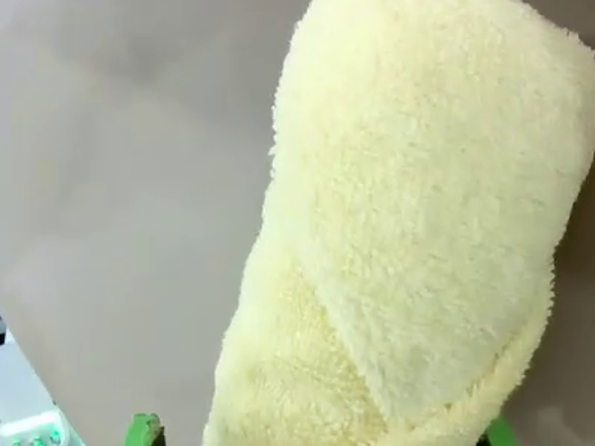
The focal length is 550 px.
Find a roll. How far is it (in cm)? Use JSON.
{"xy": [414, 265], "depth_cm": 11.5}
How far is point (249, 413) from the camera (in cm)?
13.4
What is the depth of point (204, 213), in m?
0.24
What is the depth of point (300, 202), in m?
0.13
